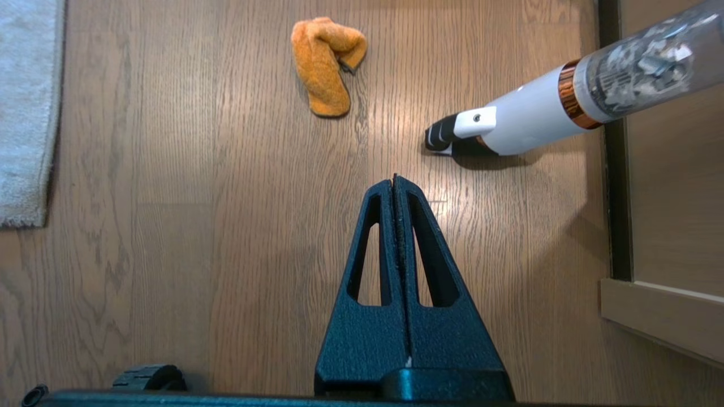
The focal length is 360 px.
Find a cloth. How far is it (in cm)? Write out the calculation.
Location: (325, 65)
Edges: (309, 107), (334, 22)
Apparent span = √((334 − 309)² + (107 − 22)²) = 89 px
Physical span ≈ 13.2 cm
Distance from the camera = focal length × physical span / apparent span = 360 × 13.2 / 89 = 53.4 cm
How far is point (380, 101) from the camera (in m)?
0.600
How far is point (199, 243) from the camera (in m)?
0.585
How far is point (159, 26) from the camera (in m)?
0.619
